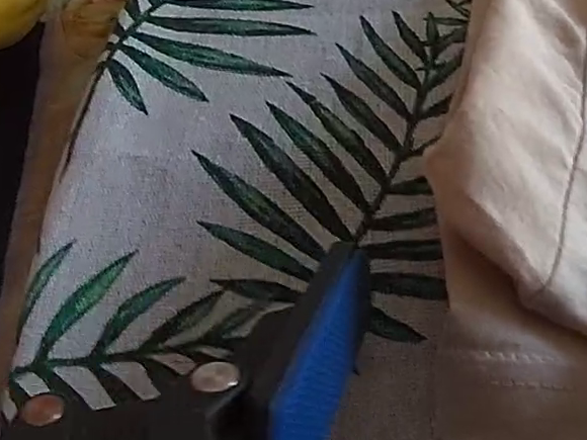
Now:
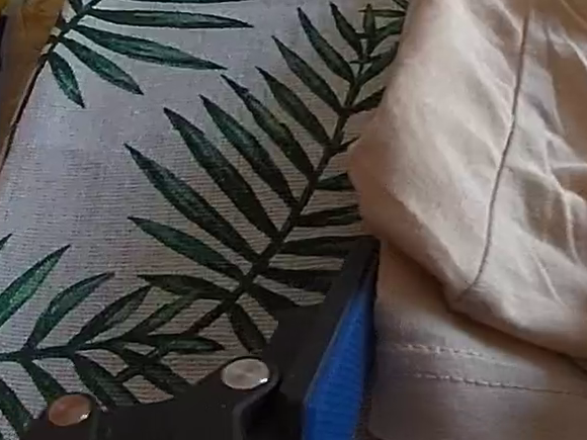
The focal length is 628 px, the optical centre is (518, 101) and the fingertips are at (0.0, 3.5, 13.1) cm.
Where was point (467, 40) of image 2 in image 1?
[534, 48]
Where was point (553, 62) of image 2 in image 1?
out of view
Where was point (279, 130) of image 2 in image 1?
[349, 137]
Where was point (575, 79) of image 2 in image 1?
out of view
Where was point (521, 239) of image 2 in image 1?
out of view
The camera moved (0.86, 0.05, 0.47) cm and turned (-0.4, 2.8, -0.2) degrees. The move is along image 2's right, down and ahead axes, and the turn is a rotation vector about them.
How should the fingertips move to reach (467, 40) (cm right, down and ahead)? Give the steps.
Match in image 1: (534, 48)
Lens distortion: small
With the camera's turn undone = (534, 48) rotated by (0.4, -2.8, 0.2) degrees = (503, 44)
Disparity in x = 503 - 467 = 36 px
Pixels from centre = 503 - 518 = -15 px
Depth = (focal length · move right - pixels from centre · move ahead) / disparity = (628 · 0.86 - (-15) · 0.47) / 36 = (540.08 - (-7.05)) / 36 = 547.13 / 36 = 15.2 cm
Right of the camera = (x - centre x) · depth / focal length = (467 - 518) · 15.2 / 628 = -1.2 cm
Down from the camera = (y - centre y) · depth / focal length = (40 - 101) · 15.2 / 628 = -1.5 cm
From the fingertips = (right, down, depth) - fingertips = (-1.2, -1.5, 15.2) - (0.0, 3.5, 13.1) = (-1.2, -5.0, 2.1) cm
Would the fingertips close on that exact spot? no
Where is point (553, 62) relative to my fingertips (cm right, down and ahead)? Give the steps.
Match in image 1: out of view, so can't triangulate
Estimated depth ≈ 15.3 cm
Right of the camera = (x - centre x) · depth / focal length = (553 - 518) · 15.3 / 628 = 0.9 cm
Down from the camera = (y - centre y) · depth / focal length = (62 - 101) · 15.3 / 628 = -1.0 cm
From the fingertips = (right, down, depth) - fingertips = (0.9, -1.0, 15.3) - (0.0, 3.5, 13.1) = (0.9, -4.5, 2.2) cm
Would the fingertips close on that exact spot? no
